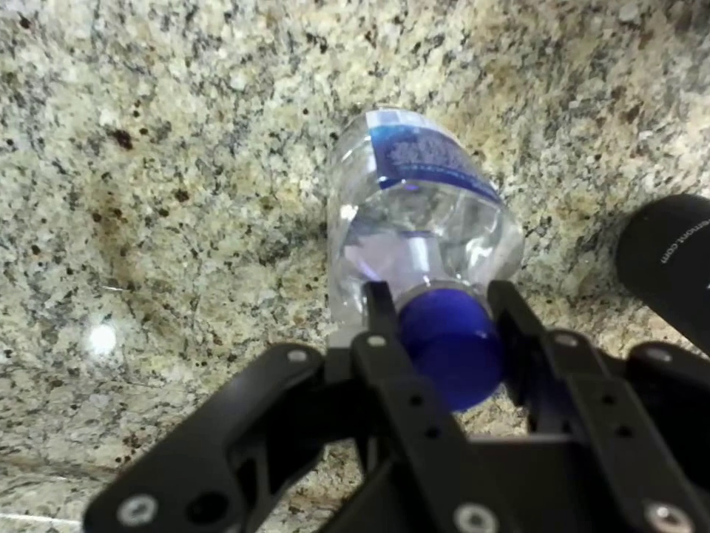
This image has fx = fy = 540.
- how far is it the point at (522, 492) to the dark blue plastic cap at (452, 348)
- 5.7 centimeters
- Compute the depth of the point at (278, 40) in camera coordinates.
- 27.5 centimeters
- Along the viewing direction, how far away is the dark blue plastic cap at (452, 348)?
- 14.0 centimeters
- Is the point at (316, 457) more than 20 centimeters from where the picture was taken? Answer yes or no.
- no
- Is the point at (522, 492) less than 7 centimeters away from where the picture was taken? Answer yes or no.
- no
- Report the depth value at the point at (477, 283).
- 17.1 centimeters
